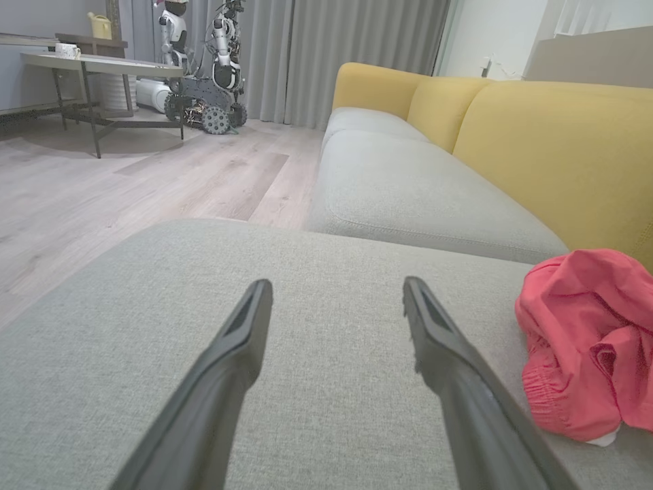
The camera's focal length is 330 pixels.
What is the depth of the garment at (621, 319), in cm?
24.4
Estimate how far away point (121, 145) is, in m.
1.944
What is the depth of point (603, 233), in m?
0.687
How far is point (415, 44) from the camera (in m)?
3.169
